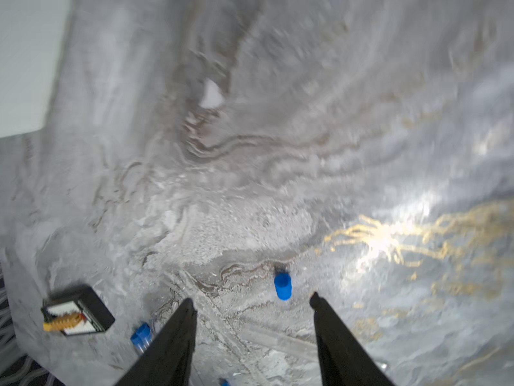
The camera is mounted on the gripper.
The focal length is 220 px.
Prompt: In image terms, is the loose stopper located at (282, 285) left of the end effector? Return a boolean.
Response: False

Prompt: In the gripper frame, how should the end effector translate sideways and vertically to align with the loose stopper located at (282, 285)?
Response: Right: 21 millimeters and down: 72 millimeters.

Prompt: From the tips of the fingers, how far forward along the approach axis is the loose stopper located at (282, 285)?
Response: ~76 millimeters.

